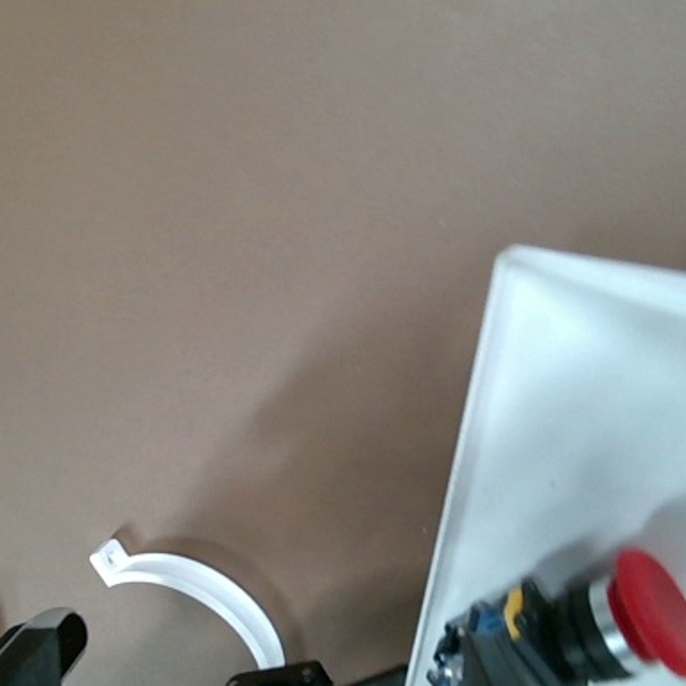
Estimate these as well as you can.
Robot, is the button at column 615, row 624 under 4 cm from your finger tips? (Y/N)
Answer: N.
